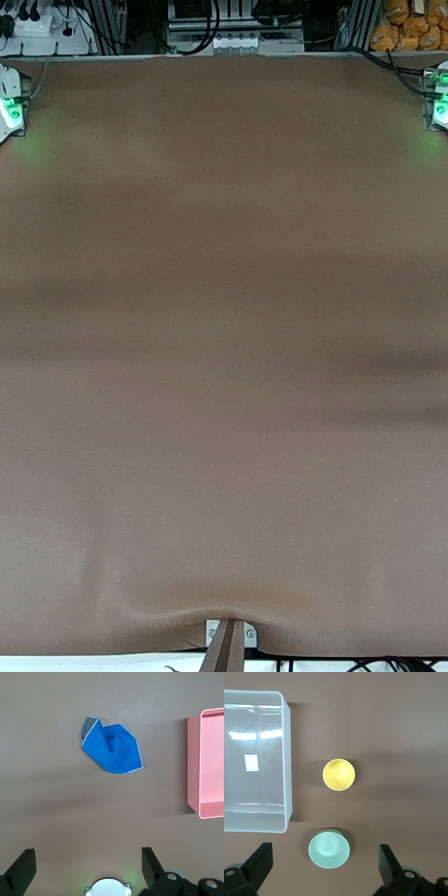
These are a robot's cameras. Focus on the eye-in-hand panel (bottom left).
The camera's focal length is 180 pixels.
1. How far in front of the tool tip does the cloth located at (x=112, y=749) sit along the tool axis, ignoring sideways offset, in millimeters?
411 millimeters
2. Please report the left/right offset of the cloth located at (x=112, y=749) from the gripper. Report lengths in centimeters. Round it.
right: 5 centimeters
